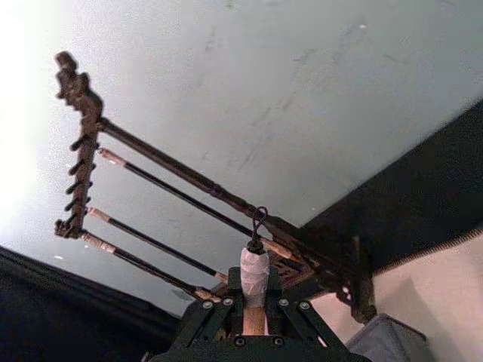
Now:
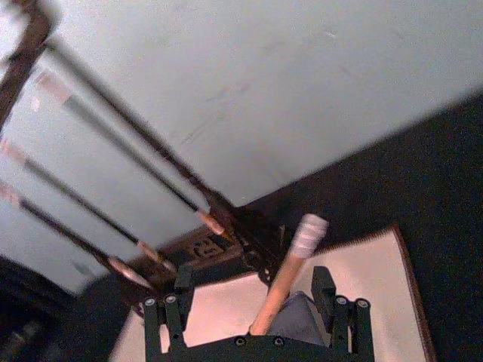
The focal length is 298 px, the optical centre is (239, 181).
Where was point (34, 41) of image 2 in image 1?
[89, 125]
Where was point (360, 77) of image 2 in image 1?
[408, 59]
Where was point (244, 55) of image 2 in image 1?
[277, 73]
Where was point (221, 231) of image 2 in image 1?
[288, 255]
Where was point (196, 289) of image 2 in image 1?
hidden
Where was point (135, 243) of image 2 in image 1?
[213, 274]
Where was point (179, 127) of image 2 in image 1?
[234, 155]
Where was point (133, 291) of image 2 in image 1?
hidden
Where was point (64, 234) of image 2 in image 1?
[153, 274]
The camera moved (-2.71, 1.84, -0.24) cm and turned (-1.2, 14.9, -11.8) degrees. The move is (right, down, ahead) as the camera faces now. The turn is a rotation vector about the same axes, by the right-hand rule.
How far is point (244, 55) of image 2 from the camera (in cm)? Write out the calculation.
Same point in image 1: (277, 73)
Lens distortion: small
Corrected for the turn = (277, 73) rotated by (1.2, -14.9, 11.8) degrees = (222, 69)
Parallax in x = 222 − 244 = -22 px
Pixels from centre = 222 − 239 = -17 px
Depth = (focal length × move right − pixels from centre × move ahead) / parallax = (298 × (-2.71) − (-17) × (-0.24)) / (-22) = (-807.58 − 4.08) / (-22) = -811.66 / (-22) = 36.9 cm
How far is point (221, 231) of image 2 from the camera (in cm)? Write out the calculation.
Same point in image 1: (288, 255)
Lens distortion: small
Corrected for the turn = (288, 255) rotated by (1.2, -14.9, 11.8) degrees = (195, 249)
Parallax in x = 195 − 221 = -26 px
Pixels from centre = 195 − 239 = -44 px
Depth = (focal length × move right − pixels from centre × move ahead) / parallax = (298 × (-2.71) − (-44) × (-0.24)) / (-26) = (-807.58 − 10.56) / (-26) = -818.14 / (-26) = 31.5 cm
